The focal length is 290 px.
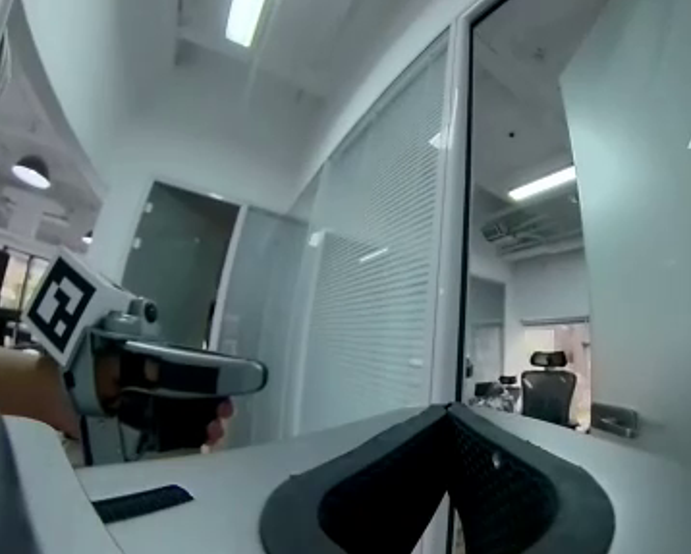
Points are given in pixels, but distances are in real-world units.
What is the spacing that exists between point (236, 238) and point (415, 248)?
2341 mm

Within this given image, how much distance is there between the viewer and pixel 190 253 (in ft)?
8.49

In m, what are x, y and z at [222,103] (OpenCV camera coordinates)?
(-1.330, -1.705, 2.757)

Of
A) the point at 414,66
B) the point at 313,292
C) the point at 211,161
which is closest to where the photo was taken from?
the point at 414,66

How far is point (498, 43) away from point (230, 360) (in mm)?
2600

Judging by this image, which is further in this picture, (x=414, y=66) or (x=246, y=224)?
(x=246, y=224)

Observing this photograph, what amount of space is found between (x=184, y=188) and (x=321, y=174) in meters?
1.49

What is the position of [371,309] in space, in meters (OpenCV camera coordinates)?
(0.077, 0.100, 0.891)

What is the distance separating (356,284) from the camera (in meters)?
1.02

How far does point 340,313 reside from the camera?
1.11 meters

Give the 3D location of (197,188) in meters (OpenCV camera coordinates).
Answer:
(-1.367, -0.773, 2.618)

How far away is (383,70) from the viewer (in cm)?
132.7

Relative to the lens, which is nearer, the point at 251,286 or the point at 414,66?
the point at 414,66

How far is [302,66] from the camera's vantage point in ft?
8.32

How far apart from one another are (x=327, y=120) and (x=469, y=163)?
6.360 feet

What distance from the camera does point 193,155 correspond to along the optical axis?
8.663 ft

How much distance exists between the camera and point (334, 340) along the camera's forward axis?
43.99 inches

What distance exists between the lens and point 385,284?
2.768 feet

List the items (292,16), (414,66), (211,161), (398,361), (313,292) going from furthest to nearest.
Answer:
1. (211,161)
2. (292,16)
3. (313,292)
4. (414,66)
5. (398,361)

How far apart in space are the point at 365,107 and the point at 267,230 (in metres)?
1.71

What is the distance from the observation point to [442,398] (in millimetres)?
515

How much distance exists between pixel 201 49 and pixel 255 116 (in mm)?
1077
